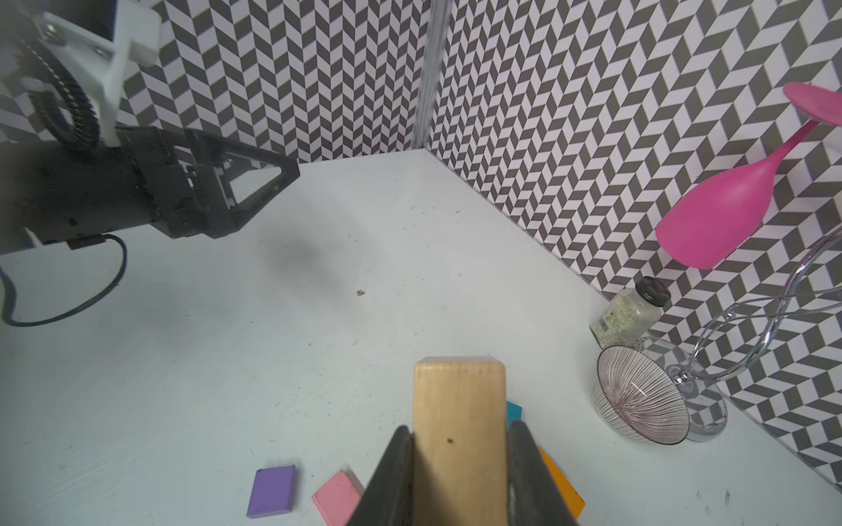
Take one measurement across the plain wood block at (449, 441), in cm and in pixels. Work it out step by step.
Actual size ≈ 2.5 cm
Edge pixels: (414, 442), (505, 441)
Apparent size = √((505 - 414)² + (442 - 441)²) = 91 px
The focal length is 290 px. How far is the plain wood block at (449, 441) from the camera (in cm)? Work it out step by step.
Distance = focal length × actual size / apparent size = 290 × 2.5 / 91 = 8.0 cm
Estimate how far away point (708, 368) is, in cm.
48.0
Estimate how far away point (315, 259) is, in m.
0.427
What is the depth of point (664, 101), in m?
0.414
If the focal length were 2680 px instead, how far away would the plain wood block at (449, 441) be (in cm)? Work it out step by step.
Distance = focal length × actual size / apparent size = 2680 × 2.5 / 91 = 73.6 cm
